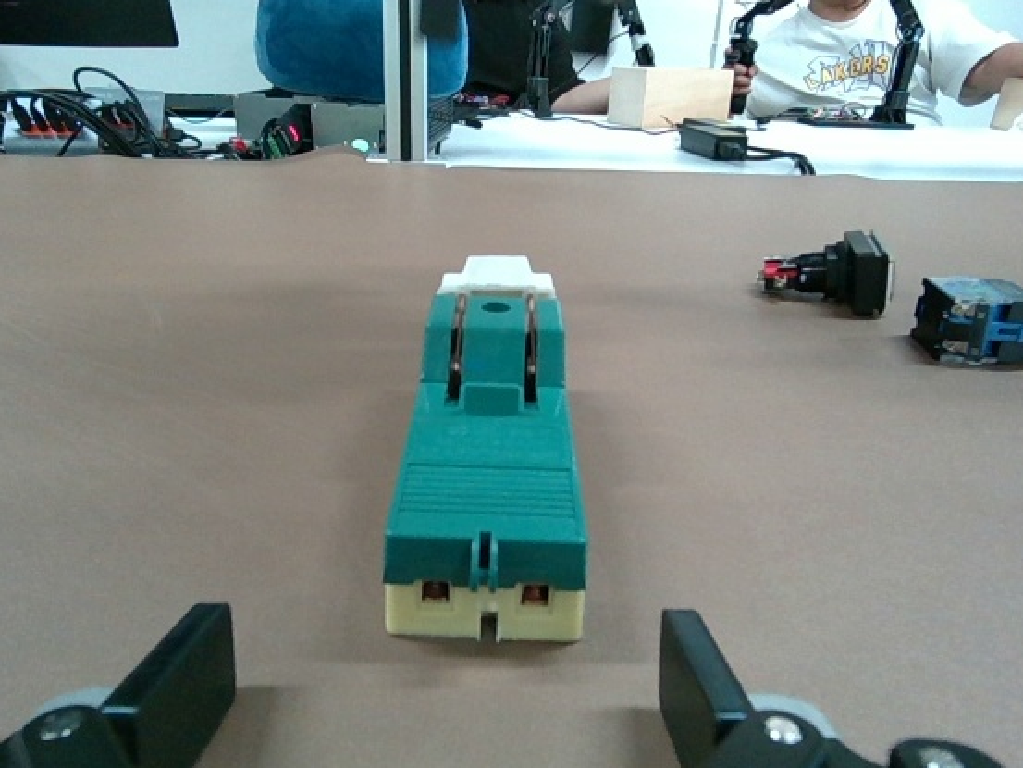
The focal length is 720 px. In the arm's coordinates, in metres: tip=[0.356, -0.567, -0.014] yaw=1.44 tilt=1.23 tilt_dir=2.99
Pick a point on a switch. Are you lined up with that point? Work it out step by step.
Switch: pixel (489, 480)
Where the gripper would land, going straight down: (449, 647)
Gap right in the image ≈ 0.009 m
Gap up in the image ≈ 0.017 m
Image right, in the arm's axes = (cos(yaw), sin(yaw)) = (cos(1.44), sin(1.44)) = (0.130, 0.991)
Image up, in the arm's axes = (-sin(yaw), cos(yaw)) = (-0.991, 0.130)
Move = gap right × image right + gap up × image up = 0.009 × (0.130, 0.991) + 0.017 × (-0.991, 0.130) = (-0.016, 0.011) m
New position = tip + move = (0.356, -0.567) + (-0.016, 0.011) = (0.340, -0.556) m
Distance to move = √((-0.016)² + 0.011²) = 0.019 m
Lined up (within 0.02 m)? 0.019 < 0.02, so yes
